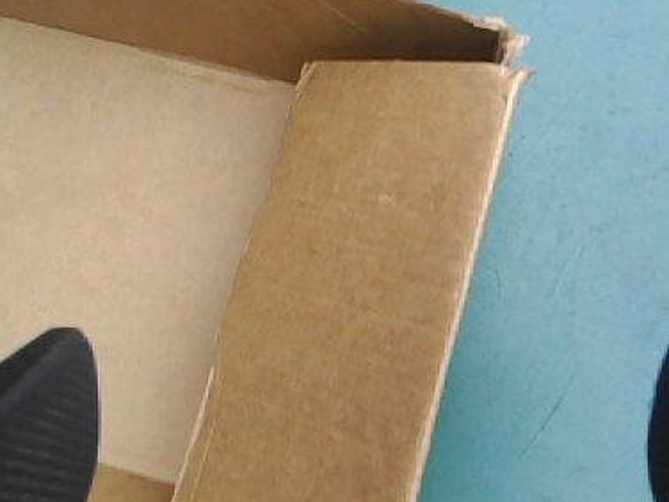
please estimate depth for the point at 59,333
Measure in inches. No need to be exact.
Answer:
5
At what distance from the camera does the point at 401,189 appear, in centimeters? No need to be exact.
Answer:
27
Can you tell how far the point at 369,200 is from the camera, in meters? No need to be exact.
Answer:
0.28
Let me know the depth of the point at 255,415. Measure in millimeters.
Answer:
293
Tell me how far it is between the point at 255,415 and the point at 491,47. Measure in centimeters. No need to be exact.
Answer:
14
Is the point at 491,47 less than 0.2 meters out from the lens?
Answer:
No.
